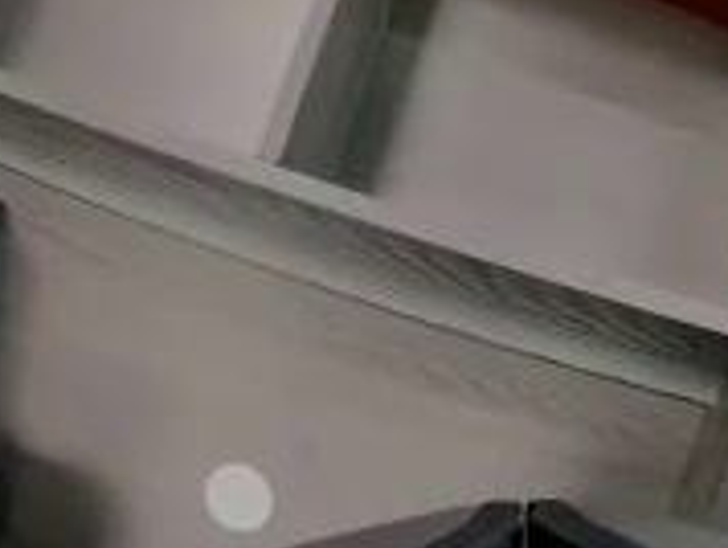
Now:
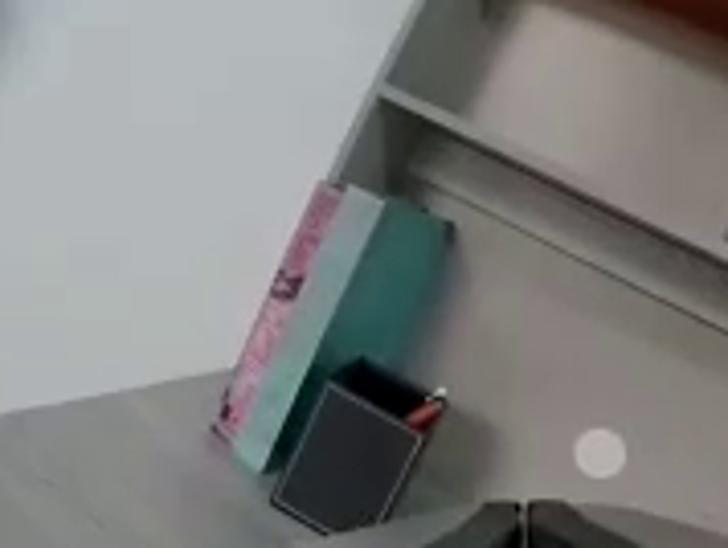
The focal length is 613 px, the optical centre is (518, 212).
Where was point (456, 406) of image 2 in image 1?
[40, 459]
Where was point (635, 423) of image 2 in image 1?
[272, 451]
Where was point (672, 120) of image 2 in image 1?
[277, 18]
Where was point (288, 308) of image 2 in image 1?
out of view
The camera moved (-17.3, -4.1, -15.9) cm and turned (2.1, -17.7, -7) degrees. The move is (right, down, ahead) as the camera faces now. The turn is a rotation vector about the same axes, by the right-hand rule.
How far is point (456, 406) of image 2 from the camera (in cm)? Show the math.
Same point in image 1: (40, 459)
Lens distortion: too large to triangulate
Estimated depth ≈ 61.0 cm
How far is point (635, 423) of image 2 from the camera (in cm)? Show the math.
Same point in image 1: (272, 451)
Lens distortion: too large to triangulate
Estimated depth ≈ 57.4 cm
